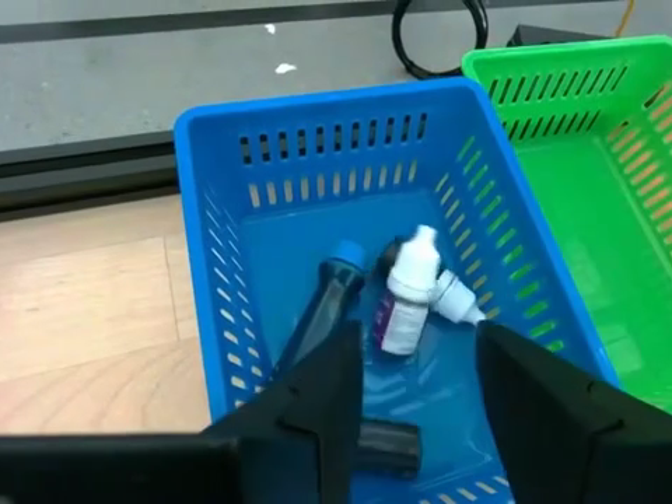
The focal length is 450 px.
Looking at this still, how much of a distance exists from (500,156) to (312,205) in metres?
0.084

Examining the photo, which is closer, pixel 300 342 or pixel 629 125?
pixel 300 342

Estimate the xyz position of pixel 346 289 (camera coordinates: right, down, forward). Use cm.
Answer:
(0.4, 1.4, 17.1)

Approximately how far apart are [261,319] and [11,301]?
0.308 ft

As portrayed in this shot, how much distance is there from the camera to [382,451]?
140mm

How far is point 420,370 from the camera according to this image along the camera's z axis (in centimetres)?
17.8

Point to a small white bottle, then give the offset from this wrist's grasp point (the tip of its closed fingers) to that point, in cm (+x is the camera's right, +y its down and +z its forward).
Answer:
(408, 286), offset (0.6, -0.8, 5.4)

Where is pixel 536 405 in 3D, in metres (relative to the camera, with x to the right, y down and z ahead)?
(0.033, 0.025, 0.070)

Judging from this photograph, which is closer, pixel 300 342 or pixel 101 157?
pixel 300 342

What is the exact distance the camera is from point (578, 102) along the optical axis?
8.36 inches

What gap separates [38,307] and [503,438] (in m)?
0.175

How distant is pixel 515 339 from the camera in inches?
3.53

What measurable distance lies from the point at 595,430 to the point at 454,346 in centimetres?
12.9

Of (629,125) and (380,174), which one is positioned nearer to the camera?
(380,174)

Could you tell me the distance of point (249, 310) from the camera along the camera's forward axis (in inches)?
6.89

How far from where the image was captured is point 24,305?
18.2cm

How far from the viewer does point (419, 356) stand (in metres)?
0.180

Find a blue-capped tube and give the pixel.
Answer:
(332,300)

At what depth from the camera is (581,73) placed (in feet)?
0.645
